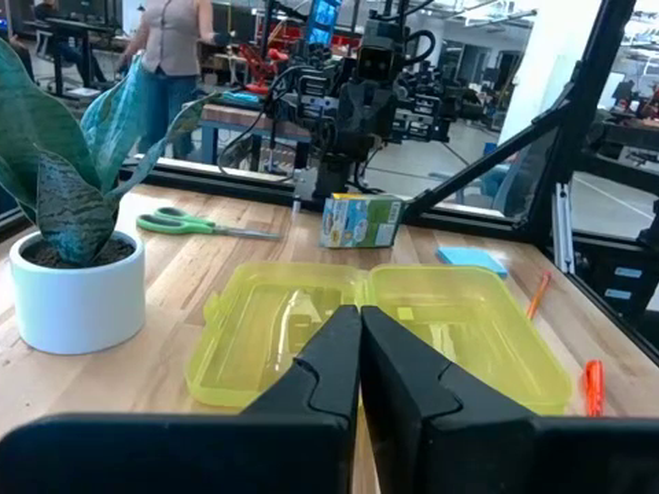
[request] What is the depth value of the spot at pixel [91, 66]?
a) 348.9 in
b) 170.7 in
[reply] b) 170.7 in
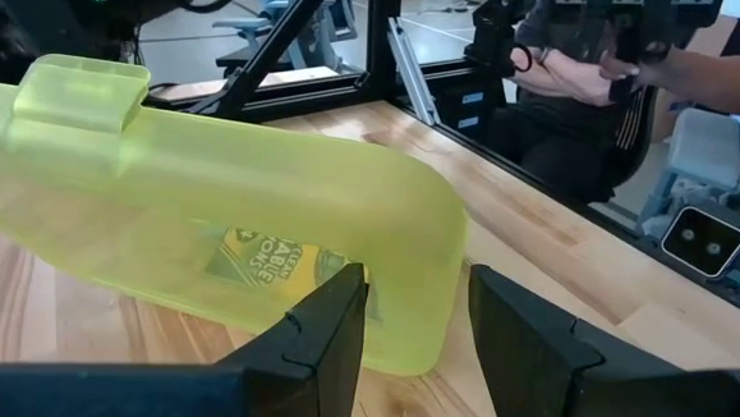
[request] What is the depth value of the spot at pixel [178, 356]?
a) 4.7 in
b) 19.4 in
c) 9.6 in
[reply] c) 9.6 in
